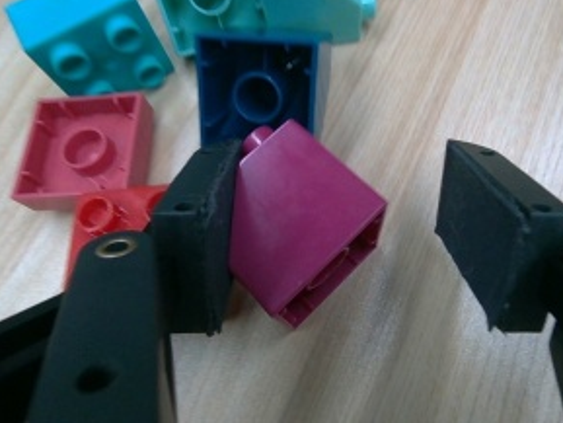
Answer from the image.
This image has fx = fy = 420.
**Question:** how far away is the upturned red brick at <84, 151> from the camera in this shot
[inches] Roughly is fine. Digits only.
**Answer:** 5

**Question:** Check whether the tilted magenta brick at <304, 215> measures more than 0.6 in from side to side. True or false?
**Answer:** True.

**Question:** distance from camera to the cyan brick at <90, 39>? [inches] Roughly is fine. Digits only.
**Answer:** 5

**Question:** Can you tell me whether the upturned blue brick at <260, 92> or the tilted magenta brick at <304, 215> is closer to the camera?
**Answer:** tilted magenta brick

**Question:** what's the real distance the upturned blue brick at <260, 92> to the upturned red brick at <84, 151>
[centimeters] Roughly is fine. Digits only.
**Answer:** 5

